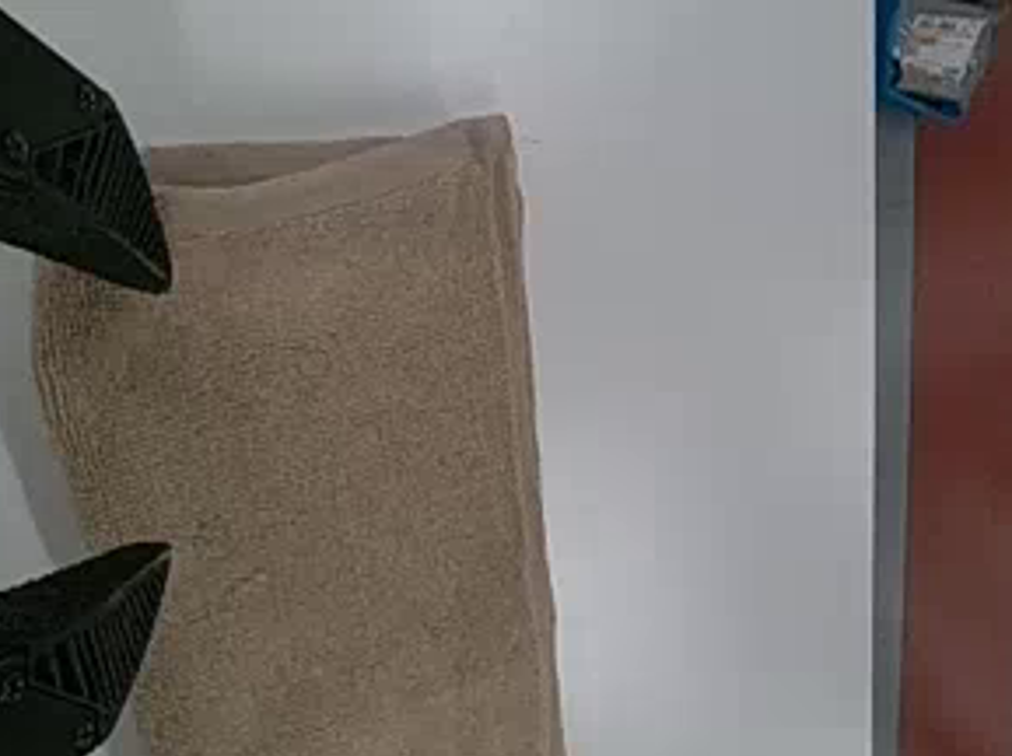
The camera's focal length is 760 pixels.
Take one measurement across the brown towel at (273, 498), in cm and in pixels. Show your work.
Actual size: about 16.5 cm
Endpoints: (82, 514), (536, 478)
Apparent size = sqrt((536 - 82)^2 + (514 - 478)^2) = 455 px
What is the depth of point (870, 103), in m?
0.378
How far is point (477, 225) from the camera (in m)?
0.272
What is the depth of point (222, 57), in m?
0.223
